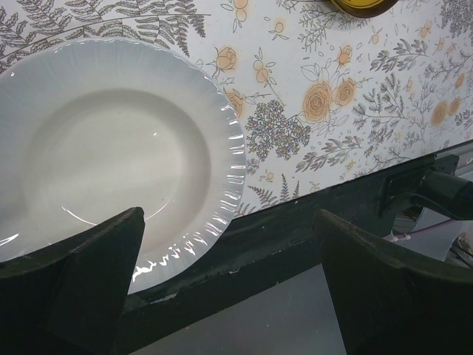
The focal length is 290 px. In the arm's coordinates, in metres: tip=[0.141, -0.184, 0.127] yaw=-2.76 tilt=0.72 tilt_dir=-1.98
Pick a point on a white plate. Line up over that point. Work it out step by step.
White plate: at (114, 126)
Going straight down, the gripper lands at: (156, 157)
Error right in the picture ≈ -0.029 m
Error up in the picture ≈ 0.029 m
Picture right, in the arm's axes = (cos(yaw), sin(yaw)) = (cos(-2.76), sin(-2.76)) = (-0.928, -0.372)
Picture up, in the arm's axes = (-sin(yaw), cos(yaw)) = (0.372, -0.928)
Move = error right × picture right + error up × picture up = -0.029 × (-0.928, -0.372) + 0.029 × (0.372, -0.928) = (0.038, -0.016) m
Goal = tip + move = (0.141, -0.184) + (0.038, -0.016) = (0.179, -0.200) m
Length of the move = √(0.038² + (-0.016)²) = 0.041 m
Lined up before the move (within 0.02 m)? 0.041 ≥ 0.02, so no
